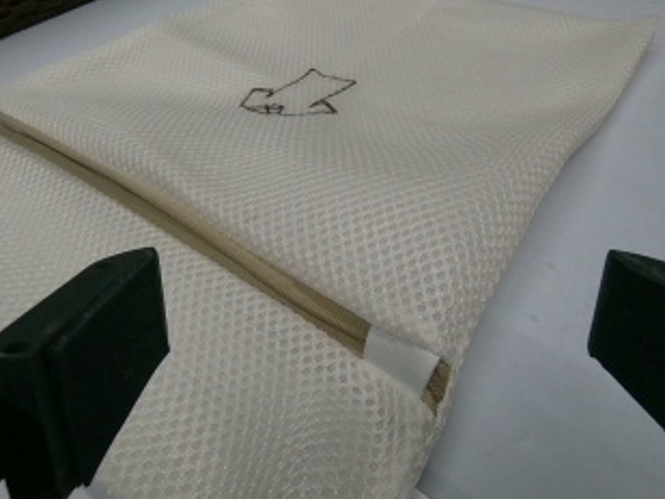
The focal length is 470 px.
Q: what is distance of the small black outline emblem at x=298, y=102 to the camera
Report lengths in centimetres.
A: ~26.4 centimetres
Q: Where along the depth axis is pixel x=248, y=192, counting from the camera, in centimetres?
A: ~18.5 centimetres
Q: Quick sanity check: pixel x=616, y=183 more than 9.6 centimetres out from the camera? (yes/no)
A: yes
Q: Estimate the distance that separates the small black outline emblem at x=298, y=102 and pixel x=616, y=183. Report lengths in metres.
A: ~0.167 metres
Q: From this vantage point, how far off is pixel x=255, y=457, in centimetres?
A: ~13.4 centimetres
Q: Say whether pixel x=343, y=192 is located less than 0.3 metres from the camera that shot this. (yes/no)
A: yes
